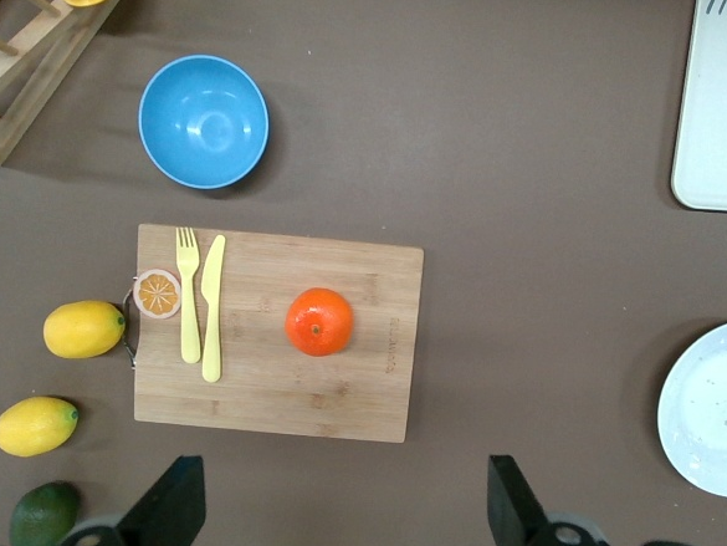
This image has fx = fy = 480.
| real distance the spot at pixel (242,258) to the cutting board seen at (275,391) (inches) | 6 |
| depth to the spot at pixel (242,258) (inches) | 22 |
| camera range to the cutting board seen at (275,391) (inches) | 23 |
| estimated depth of the spot at pixel (18,425) (inches) | 21 |
| the spot at pixel (1,393) camera distance (inches) | 23 |
| the spot at pixel (614,402) range from camera (inches) | 23 |
| the spot at pixel (264,539) depth from viewpoint (inches) | 24 |
